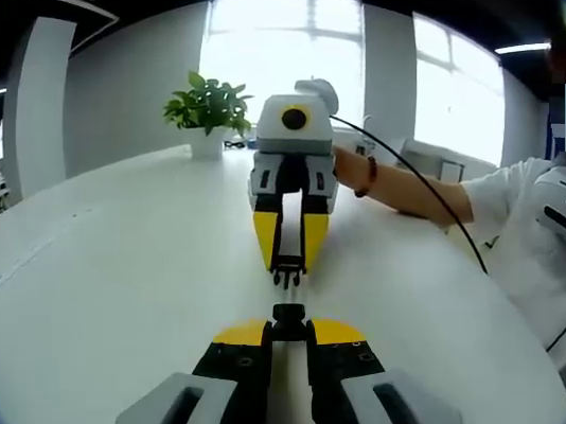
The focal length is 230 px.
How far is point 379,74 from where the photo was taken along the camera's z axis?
1.794m

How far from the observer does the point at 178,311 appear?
0.138m

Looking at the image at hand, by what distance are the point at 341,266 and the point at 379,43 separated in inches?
98.68

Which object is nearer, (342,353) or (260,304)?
(342,353)

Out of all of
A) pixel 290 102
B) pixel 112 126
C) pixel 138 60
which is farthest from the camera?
pixel 112 126

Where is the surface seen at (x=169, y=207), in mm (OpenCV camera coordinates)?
(-181, -8, 324)

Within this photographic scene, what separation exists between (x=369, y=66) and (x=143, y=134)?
8.352 feet

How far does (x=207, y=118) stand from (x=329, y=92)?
66.6cm

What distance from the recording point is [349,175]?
31.2cm

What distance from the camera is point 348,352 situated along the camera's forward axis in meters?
0.069

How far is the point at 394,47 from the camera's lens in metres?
1.654

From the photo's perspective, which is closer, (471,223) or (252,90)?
(471,223)

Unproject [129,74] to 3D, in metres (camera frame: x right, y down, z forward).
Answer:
(-1.823, -1.649, 1.820)

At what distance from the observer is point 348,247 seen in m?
0.235

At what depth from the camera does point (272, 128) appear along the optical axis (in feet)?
0.676

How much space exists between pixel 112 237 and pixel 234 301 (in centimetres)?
19.3

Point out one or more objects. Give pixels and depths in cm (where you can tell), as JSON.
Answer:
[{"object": "buckle", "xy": [288, 315], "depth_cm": 11.5}, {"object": "black cable", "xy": [429, 186]}, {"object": "potted plant", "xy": [208, 109], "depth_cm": 75.0}, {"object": "white table", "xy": [124, 268], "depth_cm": 17.2}]

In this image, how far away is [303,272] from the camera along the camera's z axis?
159 mm
